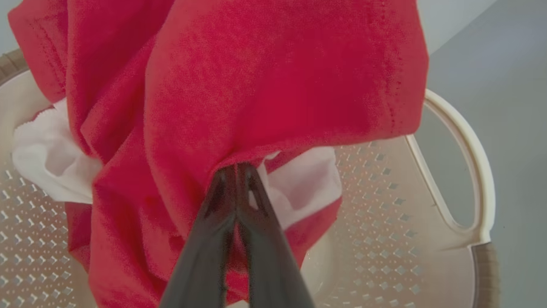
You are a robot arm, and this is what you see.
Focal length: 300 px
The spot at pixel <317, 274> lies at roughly 29.5cm from the camera.
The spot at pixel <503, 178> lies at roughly 43.5cm from the camera.
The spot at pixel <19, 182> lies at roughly 17.9cm from the camera.
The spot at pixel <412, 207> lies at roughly 22.4cm from the camera.
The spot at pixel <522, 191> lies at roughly 44.0cm from the camera.
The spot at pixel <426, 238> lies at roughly 21.8cm from the camera.
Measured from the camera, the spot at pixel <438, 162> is 40.6cm away.
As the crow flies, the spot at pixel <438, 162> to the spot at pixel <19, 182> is 44.0cm.
